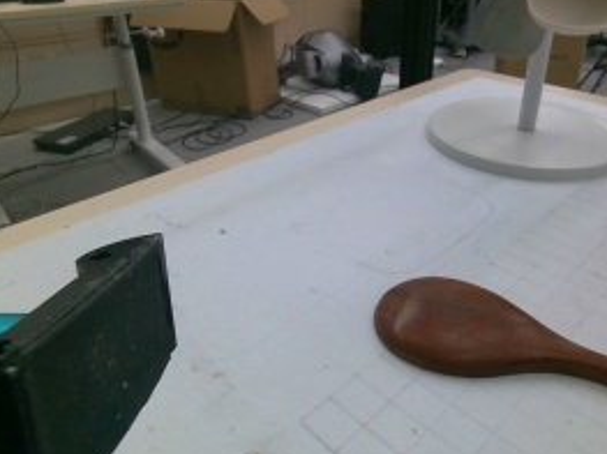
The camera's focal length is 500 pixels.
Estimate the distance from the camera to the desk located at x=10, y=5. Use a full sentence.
The estimated depth of the desk located at x=10, y=5 from the camera is 1.3 meters.
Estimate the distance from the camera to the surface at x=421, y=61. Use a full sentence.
The estimated depth of the surface at x=421, y=61 from the camera is 1.6 meters.
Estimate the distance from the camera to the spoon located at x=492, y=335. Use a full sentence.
The estimated depth of the spoon located at x=492, y=335 from the camera is 0.3 meters.
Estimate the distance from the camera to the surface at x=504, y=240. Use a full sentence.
The estimated depth of the surface at x=504, y=240 from the camera is 0.4 meters.
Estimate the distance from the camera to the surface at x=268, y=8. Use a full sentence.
The estimated depth of the surface at x=268, y=8 from the camera is 2.2 meters.
